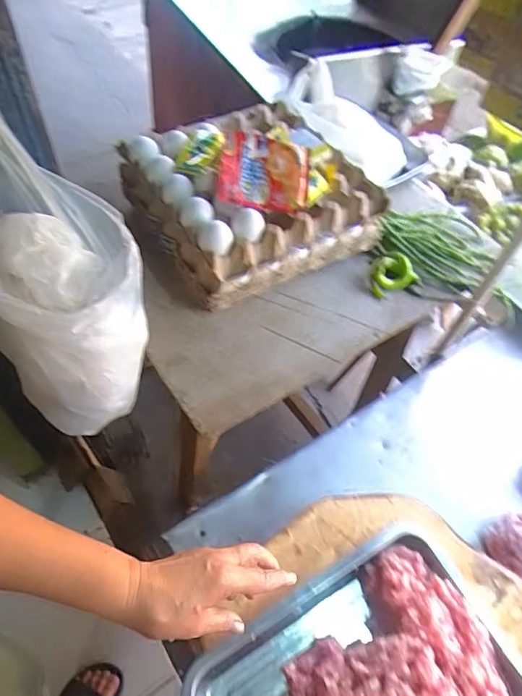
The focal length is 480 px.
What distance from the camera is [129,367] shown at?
55.6 cm

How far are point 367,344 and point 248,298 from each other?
18.2 centimetres

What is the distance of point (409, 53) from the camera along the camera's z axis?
93.9 cm

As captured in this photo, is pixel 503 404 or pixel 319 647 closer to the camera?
pixel 319 647

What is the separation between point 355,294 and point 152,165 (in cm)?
34.3

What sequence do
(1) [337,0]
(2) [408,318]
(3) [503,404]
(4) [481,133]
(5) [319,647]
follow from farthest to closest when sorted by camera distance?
(1) [337,0] > (4) [481,133] > (3) [503,404] > (2) [408,318] > (5) [319,647]

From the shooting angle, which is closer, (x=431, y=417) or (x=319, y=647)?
(x=319, y=647)

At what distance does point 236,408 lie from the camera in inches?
23.20

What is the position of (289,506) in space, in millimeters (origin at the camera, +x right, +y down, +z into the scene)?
(41, 229, 698)

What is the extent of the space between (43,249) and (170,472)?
1082mm

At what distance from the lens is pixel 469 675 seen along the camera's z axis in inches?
17.64

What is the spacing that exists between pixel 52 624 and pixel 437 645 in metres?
1.01

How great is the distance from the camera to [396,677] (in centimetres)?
43.2

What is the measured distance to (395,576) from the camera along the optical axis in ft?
1.66

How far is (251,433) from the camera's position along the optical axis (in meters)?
1.56

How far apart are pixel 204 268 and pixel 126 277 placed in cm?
11.7

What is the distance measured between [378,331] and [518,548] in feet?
1.12

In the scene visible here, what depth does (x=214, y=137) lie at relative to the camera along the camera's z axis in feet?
2.29

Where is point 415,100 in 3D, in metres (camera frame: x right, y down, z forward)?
(0.330, -0.528, 1.029)

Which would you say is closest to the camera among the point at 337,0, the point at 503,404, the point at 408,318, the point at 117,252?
the point at 117,252

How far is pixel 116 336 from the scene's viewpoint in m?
0.53

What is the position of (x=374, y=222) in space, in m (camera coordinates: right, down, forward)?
(0.168, -0.185, 0.710)

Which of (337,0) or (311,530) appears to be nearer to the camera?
(311,530)
